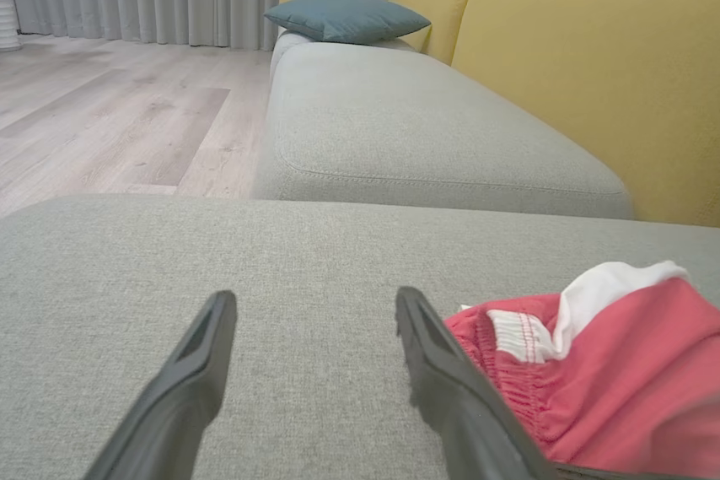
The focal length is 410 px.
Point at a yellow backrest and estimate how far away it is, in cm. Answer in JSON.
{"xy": [671, 46], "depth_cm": 58.9}
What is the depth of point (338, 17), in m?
1.446
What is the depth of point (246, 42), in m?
3.297
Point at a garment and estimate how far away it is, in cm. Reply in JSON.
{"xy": [630, 377], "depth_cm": 16.2}
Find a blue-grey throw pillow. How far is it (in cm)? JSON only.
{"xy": [349, 18], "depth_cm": 144.5}
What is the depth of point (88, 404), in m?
0.189
